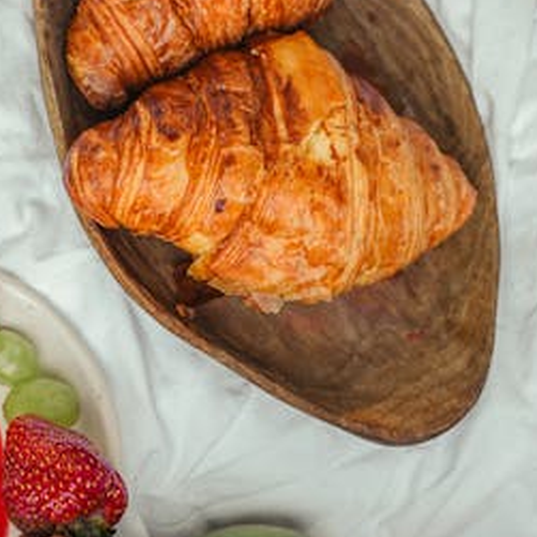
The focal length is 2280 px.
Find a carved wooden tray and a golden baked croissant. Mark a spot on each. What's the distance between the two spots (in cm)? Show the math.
Carved wooden tray: pixel (362, 330), depth ~ 75.2 cm
Golden baked croissant: pixel (270, 174), depth ~ 69.1 cm
Gap across the image ~ 5.5 cm
Depth gap = 75.2 - 69.1 = 6.1 cm
Total distance = sqrt(gap across the image**2 + depth gap**2) = sqrt(5.5**2 + 6.1**2) = 8.2 cm
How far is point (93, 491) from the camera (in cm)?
67.5
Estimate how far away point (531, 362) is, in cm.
76.9
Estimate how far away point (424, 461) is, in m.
0.767
